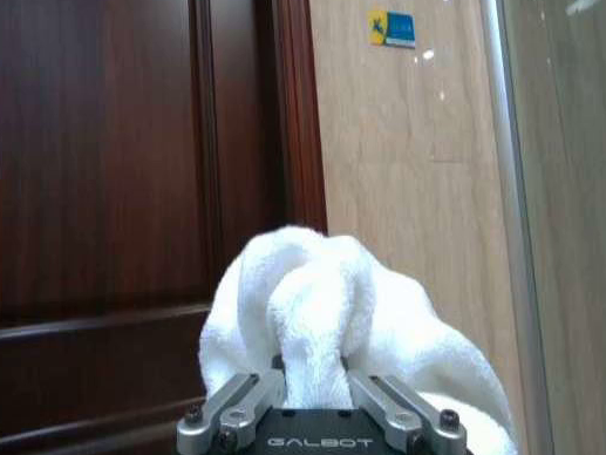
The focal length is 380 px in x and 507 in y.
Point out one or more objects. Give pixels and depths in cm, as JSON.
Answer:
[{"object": "towel", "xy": [344, 317], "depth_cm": 21.6}]

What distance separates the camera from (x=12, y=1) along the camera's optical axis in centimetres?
72.6

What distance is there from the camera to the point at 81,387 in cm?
68.9

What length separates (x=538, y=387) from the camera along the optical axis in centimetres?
91.6

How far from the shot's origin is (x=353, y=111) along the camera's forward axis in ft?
2.804

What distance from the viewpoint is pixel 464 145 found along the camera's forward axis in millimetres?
957

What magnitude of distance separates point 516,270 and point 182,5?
2.985 ft

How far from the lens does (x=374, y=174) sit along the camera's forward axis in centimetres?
85.5

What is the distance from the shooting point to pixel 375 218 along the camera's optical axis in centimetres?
84.4

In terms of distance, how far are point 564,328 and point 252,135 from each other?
32.13 inches

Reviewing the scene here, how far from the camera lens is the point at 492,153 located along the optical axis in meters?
0.986

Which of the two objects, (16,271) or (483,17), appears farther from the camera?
(483,17)

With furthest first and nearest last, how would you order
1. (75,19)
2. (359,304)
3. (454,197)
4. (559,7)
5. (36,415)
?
(559,7) > (454,197) > (75,19) > (36,415) > (359,304)

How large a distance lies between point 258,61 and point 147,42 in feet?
0.794

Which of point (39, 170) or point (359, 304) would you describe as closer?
point (359, 304)

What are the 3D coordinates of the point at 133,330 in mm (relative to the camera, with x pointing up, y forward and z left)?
(-150, 732, 333)

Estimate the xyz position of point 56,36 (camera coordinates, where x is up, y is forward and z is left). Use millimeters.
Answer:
(283, 748, 489)

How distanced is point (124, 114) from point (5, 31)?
0.235 meters
